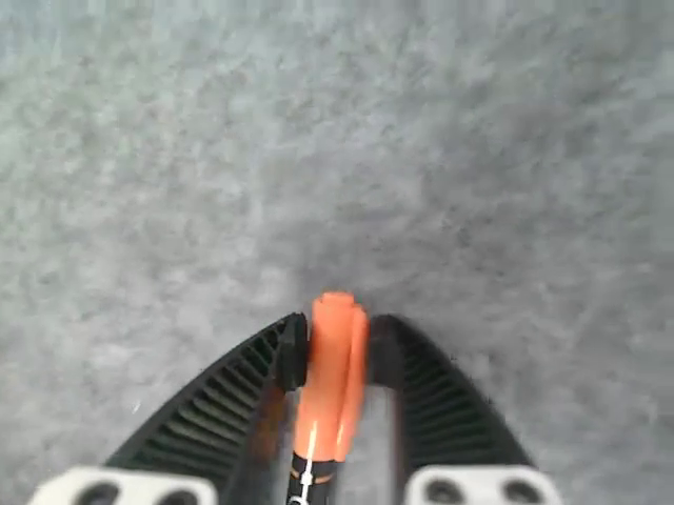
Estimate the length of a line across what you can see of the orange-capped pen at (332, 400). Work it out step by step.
True size ~ 1.7 cm
Edges: (300, 396), (360, 404)
Size in the image = sqrt((360 - 300)**2 + (404 - 396)**2) = 61 px
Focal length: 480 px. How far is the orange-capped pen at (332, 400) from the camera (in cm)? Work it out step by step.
Depth = focal length * true size / size in the image = 480 * 1.7 / 61 = 13.4 cm
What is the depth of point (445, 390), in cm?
10.2
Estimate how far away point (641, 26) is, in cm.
12.1
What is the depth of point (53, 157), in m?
0.153
